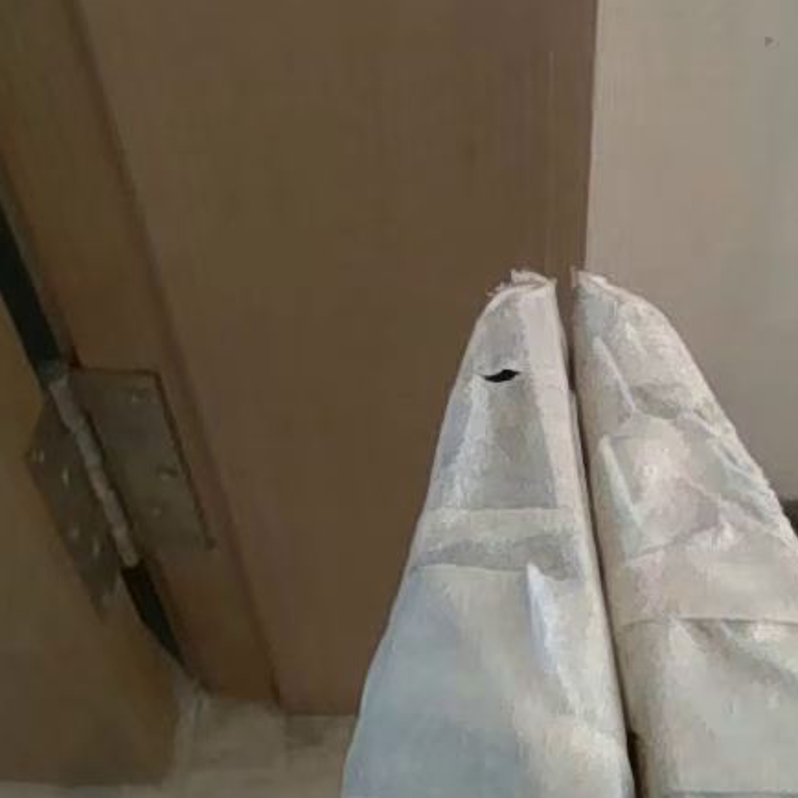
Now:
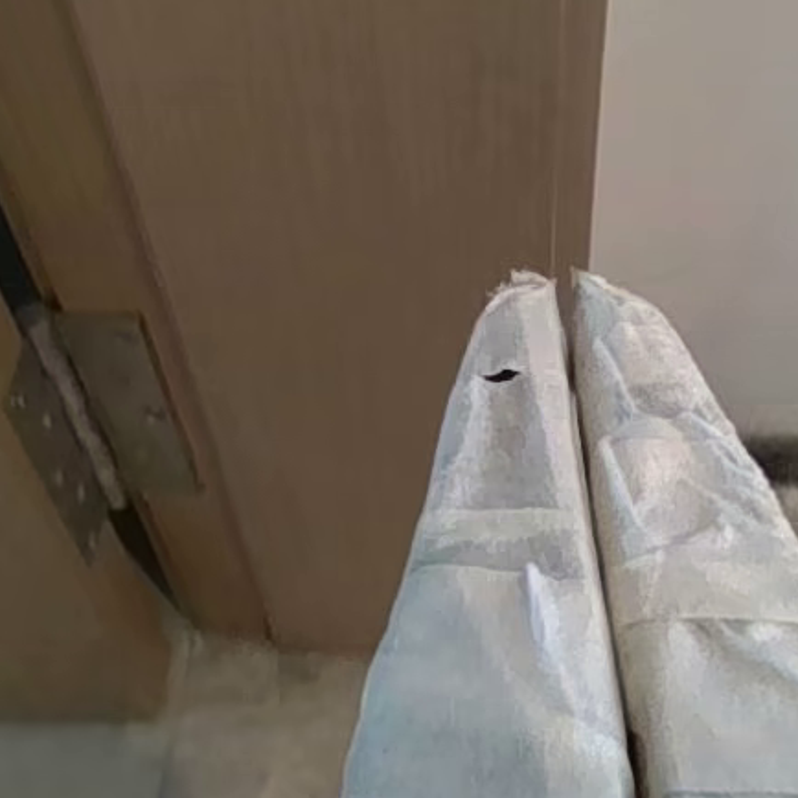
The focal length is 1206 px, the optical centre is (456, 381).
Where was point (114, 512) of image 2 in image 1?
[127, 569]
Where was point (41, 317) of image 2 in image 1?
[61, 373]
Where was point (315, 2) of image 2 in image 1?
[325, 71]
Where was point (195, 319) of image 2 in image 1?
[209, 374]
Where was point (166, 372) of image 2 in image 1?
[179, 428]
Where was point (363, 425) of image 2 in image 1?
[368, 479]
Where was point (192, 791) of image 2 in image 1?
out of view
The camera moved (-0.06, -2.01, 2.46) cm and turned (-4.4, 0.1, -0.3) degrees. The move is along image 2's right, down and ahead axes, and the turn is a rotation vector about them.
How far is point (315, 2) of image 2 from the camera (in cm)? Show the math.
Match in image 1: (325, 71)
Lens distortion: small
Without the rotation = (325, 71) rotated by (4.4, -0.1, 0.3) degrees = (322, -31)
Shift in y = -31 - 2 = -33 px
Pixels from centre = -31 - 381 = -412 px
Depth = (focal length * move down - pixels from centre * move ahead) / shift = (1206 * (-2.01) - (-412) * 2.46) / (-33) = (-2424.06 - (-1013.52)) / (-33) = -1410.54 / (-33) = 42.7 cm
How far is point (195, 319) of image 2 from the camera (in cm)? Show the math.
Match in image 1: (209, 374)
Lens distortion: small
Without the rotation = (209, 374) rotated by (4.4, -0.1, 0.3) degrees = (206, 280)
Shift in y = 280 - 319 = -39 px
Pixels from centre = 280 - 381 = -101 px
Depth = (focal length * move down - pixels from centre * move ahead) / shift = (1206 * (-2.01) - (-101) * 2.46) / (-39) = (-2424.06 - (-248.46)) / (-39) = -2175.6 / (-39) = 55.8 cm
